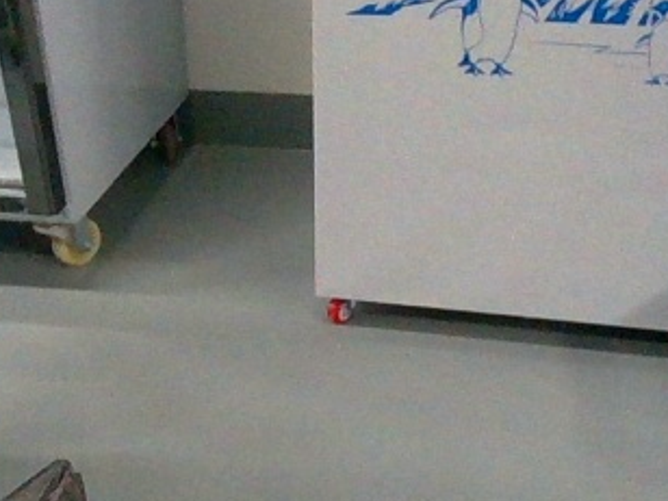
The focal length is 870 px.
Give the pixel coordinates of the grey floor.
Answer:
(371, 437)

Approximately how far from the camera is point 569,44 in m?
0.861

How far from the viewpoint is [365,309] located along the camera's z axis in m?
1.082

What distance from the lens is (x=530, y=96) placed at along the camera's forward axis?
35.14 inches

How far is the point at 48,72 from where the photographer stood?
3.372 ft

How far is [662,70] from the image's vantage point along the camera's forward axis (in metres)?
0.853
